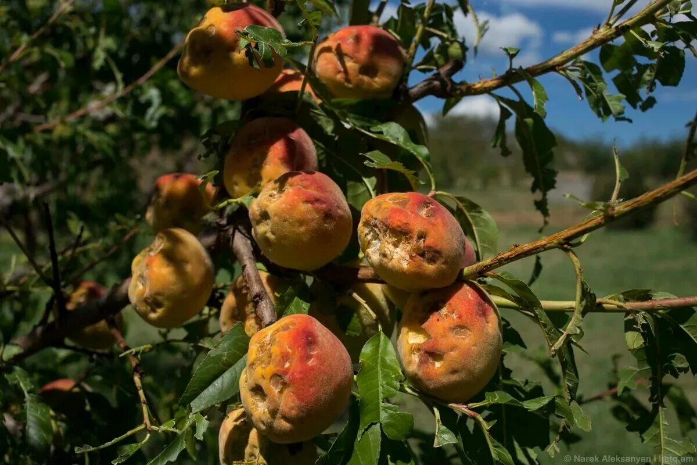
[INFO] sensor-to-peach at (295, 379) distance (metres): 0.503
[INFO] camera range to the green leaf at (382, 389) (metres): 0.523
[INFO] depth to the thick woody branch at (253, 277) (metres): 0.560
